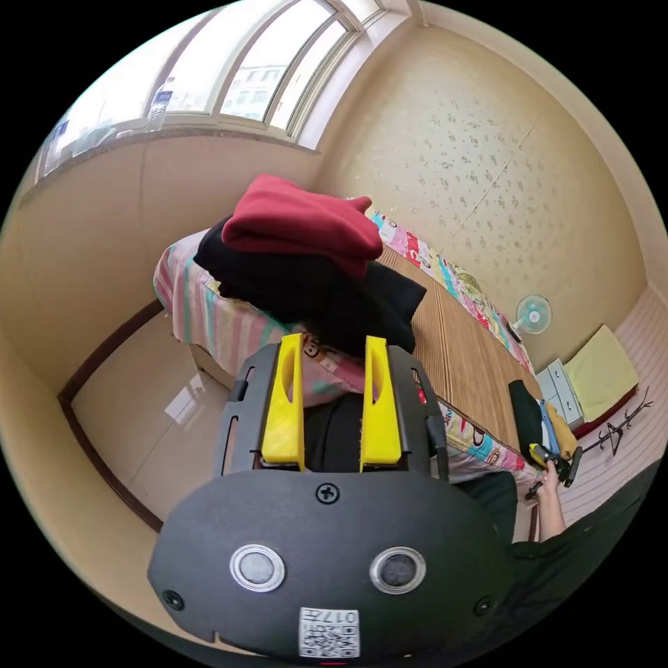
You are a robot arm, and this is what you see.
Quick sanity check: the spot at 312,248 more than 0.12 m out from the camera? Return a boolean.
True

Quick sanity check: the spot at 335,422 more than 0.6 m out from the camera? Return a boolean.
False

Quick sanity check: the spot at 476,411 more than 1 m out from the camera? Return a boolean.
False

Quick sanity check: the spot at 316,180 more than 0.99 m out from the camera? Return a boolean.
True

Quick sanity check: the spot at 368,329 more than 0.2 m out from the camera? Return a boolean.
True

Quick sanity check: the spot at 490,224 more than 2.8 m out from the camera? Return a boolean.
False

